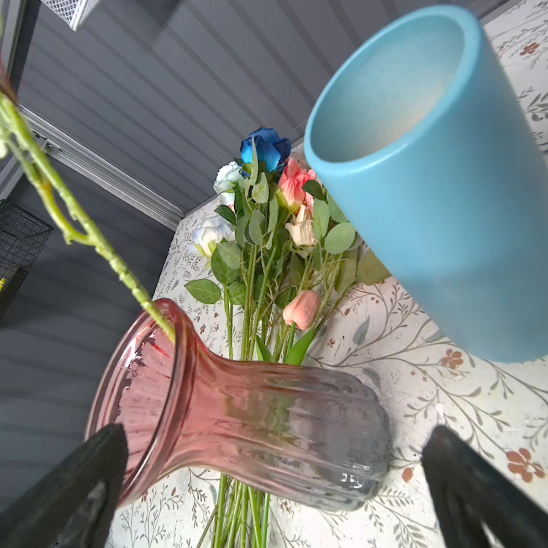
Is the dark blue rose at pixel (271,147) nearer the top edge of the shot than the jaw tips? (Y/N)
Y.

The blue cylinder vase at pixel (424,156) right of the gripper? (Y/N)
Y.

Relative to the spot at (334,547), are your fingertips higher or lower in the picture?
Higher.

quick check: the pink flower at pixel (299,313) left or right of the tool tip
Right.

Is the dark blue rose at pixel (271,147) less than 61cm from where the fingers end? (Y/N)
Y.

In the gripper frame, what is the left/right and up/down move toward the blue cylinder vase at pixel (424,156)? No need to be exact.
2in to the right; 3in up.

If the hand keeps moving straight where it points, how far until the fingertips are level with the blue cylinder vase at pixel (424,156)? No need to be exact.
2in.

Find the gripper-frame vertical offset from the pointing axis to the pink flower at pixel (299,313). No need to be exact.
4in down.

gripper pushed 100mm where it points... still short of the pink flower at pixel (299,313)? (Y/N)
Y.

